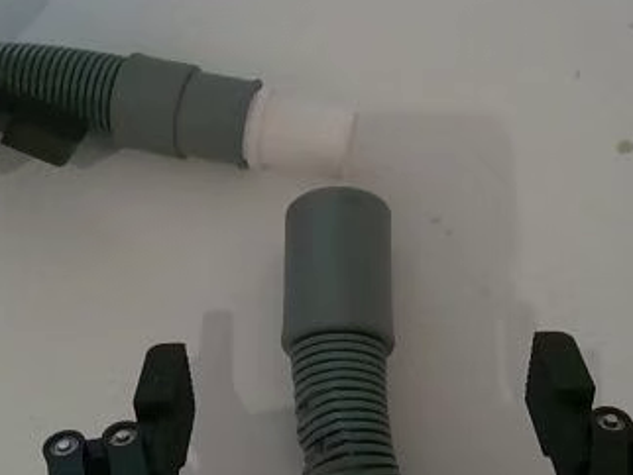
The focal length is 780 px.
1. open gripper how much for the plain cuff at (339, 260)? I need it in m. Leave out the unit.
0.024
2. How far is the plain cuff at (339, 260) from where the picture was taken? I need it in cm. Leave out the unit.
16.7
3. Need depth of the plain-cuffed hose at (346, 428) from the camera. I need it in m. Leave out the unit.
0.149
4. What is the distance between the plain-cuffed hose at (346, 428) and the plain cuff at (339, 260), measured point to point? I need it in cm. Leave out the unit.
3.8
